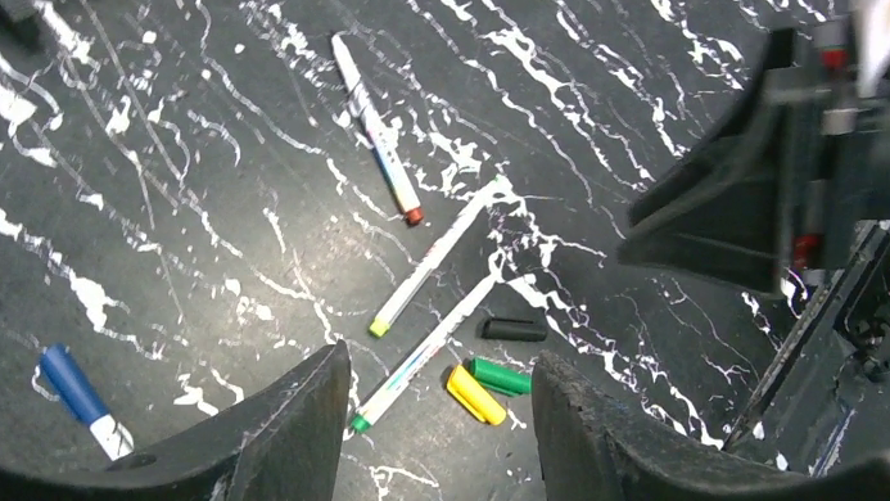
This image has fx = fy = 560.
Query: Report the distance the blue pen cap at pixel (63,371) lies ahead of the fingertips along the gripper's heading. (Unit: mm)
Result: I'd say 56 mm.
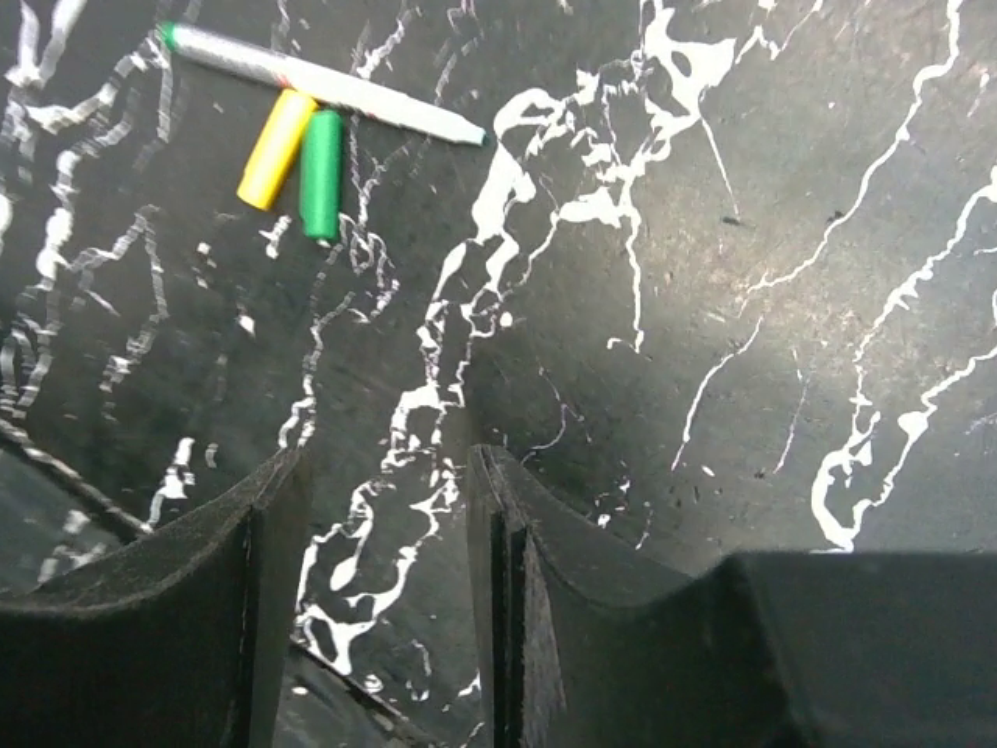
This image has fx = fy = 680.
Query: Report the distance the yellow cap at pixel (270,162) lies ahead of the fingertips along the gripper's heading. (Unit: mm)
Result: I'd say 129 mm.
